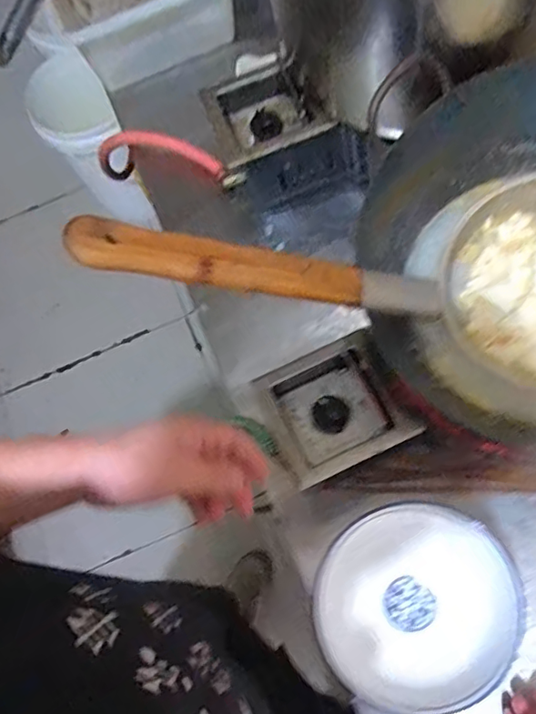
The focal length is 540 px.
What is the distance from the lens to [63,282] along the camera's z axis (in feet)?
5.991

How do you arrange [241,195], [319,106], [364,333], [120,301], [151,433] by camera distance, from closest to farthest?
[151,433] < [364,333] < [319,106] < [241,195] < [120,301]

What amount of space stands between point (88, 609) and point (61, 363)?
151.5cm

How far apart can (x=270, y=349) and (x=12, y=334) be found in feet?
4.236

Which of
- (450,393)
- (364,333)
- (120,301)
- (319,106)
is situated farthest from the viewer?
(120,301)

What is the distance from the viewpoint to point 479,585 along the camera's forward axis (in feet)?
1.754

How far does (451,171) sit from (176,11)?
1.678ft

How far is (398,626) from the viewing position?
1.778 feet

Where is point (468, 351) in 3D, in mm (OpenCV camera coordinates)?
(200, -4, 523)

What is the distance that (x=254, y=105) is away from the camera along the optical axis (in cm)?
78.6

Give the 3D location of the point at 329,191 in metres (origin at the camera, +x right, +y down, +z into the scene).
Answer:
(0.093, -0.230, 0.806)

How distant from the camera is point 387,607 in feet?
1.812

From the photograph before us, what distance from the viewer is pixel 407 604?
1.800 feet

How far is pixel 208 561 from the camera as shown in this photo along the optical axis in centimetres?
132.5

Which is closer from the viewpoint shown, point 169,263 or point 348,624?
point 169,263

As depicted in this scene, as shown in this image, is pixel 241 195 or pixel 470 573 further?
pixel 241 195

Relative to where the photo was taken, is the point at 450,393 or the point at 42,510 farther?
the point at 450,393

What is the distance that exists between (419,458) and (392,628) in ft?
0.660

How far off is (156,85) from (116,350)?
2.915 feet

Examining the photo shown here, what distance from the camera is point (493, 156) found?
1.948ft

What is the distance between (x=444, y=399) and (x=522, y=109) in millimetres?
314

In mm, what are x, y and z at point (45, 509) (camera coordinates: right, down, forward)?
(-168, 119, 416)

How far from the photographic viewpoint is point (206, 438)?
0.428 metres
